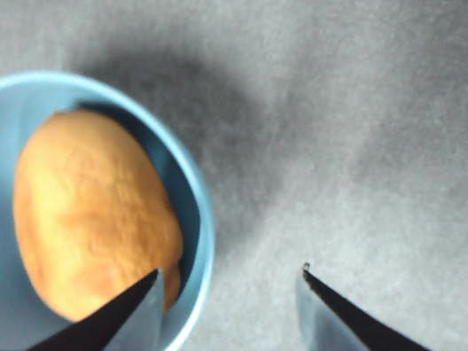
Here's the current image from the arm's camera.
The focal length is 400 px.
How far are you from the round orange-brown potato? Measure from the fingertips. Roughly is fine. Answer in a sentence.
The round orange-brown potato is located 0.06 m from the end effector's fingertips.
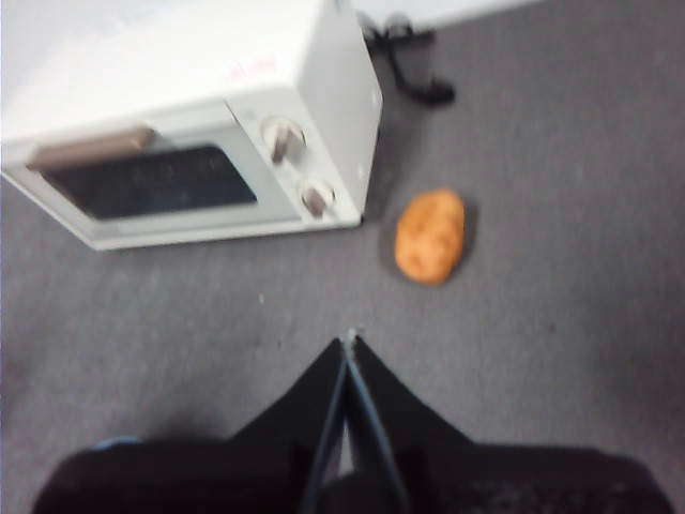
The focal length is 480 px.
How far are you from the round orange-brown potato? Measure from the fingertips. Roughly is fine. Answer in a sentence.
The round orange-brown potato is located 0.31 m from the end effector's fingertips.
